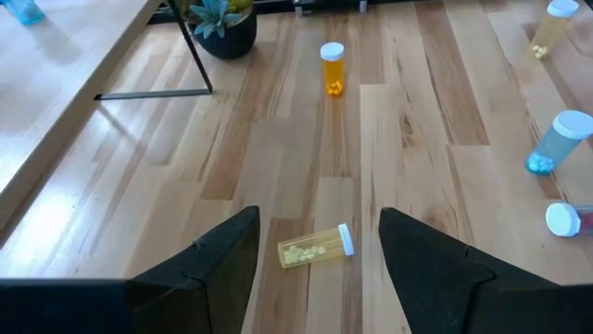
Q: In a swap of the potted plant and the pale yellowish bottle near [550, 32], is the pale yellowish bottle near [550, 32]'s trip across the image toward the right or left?
A: Left.
Q: In a photo editor, should I drag the potted plant right or left to bring it horizontally closer to the pale yellowish bottle near [550, 32]?
A: Right.
